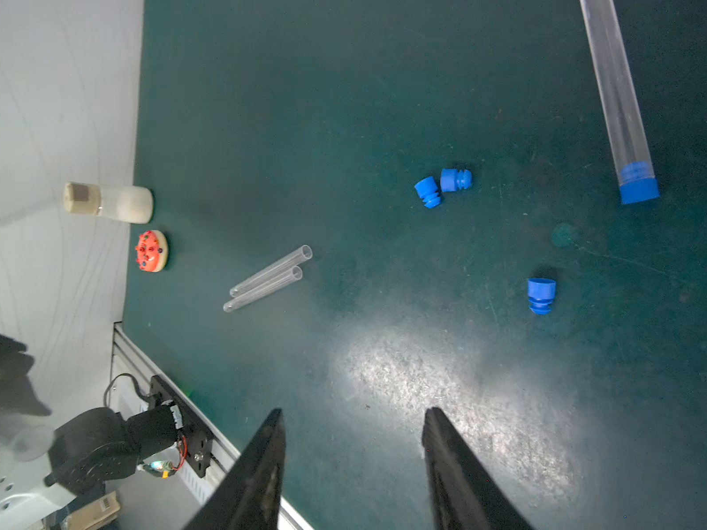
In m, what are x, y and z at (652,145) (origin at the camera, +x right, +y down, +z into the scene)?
(0.175, -0.065, 0.173)

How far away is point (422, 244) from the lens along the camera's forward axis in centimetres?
25.5

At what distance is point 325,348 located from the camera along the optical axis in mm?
318

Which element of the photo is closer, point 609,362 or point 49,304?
point 609,362

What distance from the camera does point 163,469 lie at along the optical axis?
1.593ft

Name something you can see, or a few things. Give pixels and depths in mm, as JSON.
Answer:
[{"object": "small pink doughnut", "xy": [151, 251], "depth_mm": 511}, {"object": "test tube", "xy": [616, 91], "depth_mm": 182}, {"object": "blue stopper", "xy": [639, 188], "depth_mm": 175}]

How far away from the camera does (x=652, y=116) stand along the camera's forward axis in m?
0.173

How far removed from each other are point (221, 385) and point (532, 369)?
1.313 feet

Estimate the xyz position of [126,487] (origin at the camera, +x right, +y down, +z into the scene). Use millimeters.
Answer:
(-492, 448, 647)

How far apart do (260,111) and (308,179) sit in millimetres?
127

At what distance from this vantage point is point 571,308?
196 millimetres

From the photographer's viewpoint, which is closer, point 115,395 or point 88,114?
point 88,114

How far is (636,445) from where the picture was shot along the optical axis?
17.9cm

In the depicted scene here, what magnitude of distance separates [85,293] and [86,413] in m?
0.315

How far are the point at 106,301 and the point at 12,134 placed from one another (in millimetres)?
320

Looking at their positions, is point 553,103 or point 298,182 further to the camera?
point 298,182

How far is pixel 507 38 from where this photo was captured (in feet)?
0.710

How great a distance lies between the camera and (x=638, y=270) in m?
0.178
